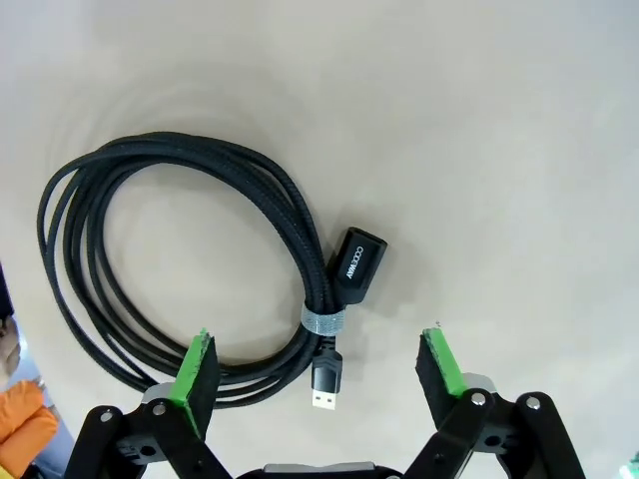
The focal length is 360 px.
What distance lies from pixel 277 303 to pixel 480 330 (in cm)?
10.6

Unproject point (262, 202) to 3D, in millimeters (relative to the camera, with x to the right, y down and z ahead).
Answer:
(-21, -17, 135)

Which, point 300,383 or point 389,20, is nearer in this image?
point 389,20

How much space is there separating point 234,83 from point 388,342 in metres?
0.142

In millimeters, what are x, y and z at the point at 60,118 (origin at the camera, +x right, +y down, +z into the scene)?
(-130, -65, 142)

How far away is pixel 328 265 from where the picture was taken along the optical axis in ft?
0.531

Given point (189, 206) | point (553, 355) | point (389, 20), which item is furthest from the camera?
point (553, 355)

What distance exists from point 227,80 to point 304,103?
0.033m

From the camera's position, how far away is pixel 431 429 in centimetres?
20.6

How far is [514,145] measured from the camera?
5.31 inches

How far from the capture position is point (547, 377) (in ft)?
0.607

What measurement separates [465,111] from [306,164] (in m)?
0.070

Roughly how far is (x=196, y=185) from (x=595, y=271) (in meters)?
0.207

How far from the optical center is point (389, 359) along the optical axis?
0.601 ft

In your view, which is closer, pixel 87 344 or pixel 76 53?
pixel 76 53

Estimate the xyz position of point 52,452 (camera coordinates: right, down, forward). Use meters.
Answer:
(-2.187, 1.694, 2.041)

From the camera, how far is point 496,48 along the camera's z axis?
11.9 cm

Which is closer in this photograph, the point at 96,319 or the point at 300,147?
the point at 300,147

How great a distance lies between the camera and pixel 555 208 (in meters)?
0.144

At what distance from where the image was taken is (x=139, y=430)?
0.291 ft

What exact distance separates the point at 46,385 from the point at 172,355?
158mm

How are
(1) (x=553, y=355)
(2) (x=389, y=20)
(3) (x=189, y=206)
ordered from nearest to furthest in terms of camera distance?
(2) (x=389, y=20), (3) (x=189, y=206), (1) (x=553, y=355)

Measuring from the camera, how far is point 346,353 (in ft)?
0.602
